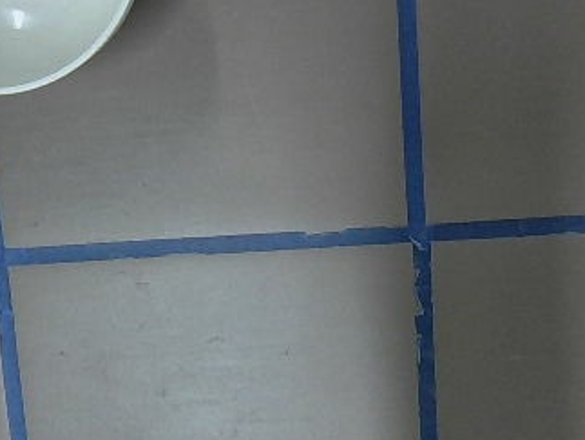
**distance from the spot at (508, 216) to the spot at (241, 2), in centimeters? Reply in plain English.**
Roughly 18.5 cm in a straight line.

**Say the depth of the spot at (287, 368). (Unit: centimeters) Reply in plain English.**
It's about 47.9 cm away.

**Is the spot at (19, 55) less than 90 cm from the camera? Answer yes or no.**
yes

